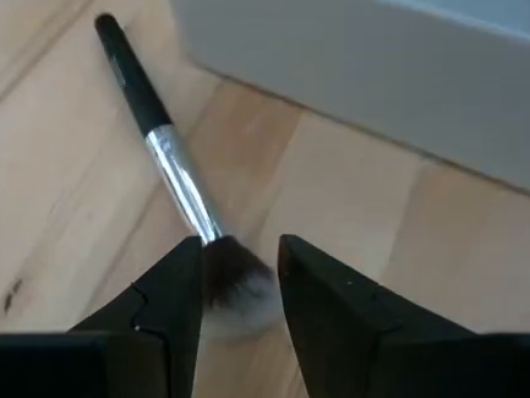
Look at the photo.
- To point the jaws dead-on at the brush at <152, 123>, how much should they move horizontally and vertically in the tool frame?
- The gripper should go 3.1 cm left and 2.8 cm up.
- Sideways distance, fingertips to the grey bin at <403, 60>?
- Close to 4.6 cm right.
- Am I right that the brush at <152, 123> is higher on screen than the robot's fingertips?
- Yes.
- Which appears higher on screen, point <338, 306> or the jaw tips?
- In the image, the jaw tips appear higher than point <338, 306>.
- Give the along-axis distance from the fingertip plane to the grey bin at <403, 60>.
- Around 2.3 cm forward.
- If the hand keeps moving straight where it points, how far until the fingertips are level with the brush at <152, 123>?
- 4.7 cm from the fingertips.
